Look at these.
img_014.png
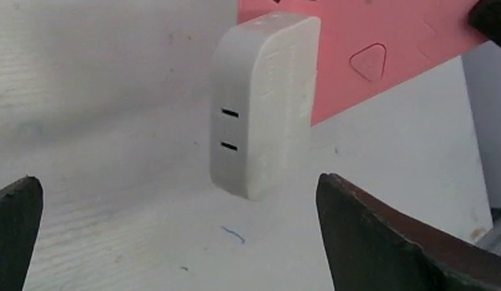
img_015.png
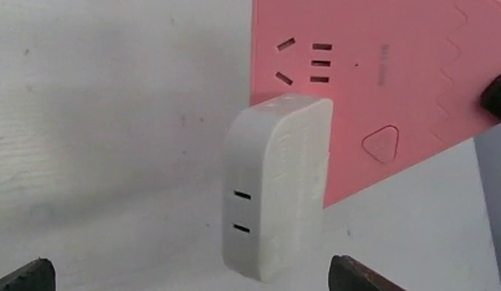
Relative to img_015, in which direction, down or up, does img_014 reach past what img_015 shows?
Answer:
Down
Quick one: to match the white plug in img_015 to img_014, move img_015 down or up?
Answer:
Up
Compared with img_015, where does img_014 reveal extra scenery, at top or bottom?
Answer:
Bottom
